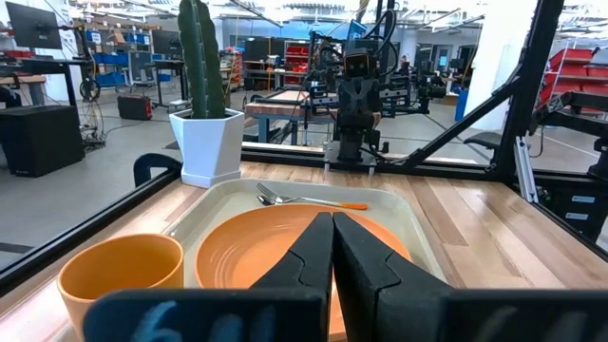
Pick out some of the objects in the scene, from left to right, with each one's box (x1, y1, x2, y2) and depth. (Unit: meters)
- wooden workbench: [0, 162, 608, 341], 0.485 m
- wooden workbench: [0, 75, 47, 105], 3.227 m
- black monitor: [6, 2, 62, 49], 3.483 m
- orange cup: [58, 234, 184, 339], 0.254 m
- blue storage bin: [95, 72, 124, 87], 4.822 m
- blue storage bin: [116, 52, 128, 65], 4.710 m
- black monitor: [152, 30, 182, 56], 4.846 m
- beige tray: [163, 179, 446, 287], 0.558 m
- green cactus: [178, 0, 225, 119], 0.549 m
- orange plate: [196, 204, 410, 340], 0.415 m
- black monitor: [449, 59, 465, 69], 4.305 m
- red storage bin: [550, 48, 593, 70], 4.218 m

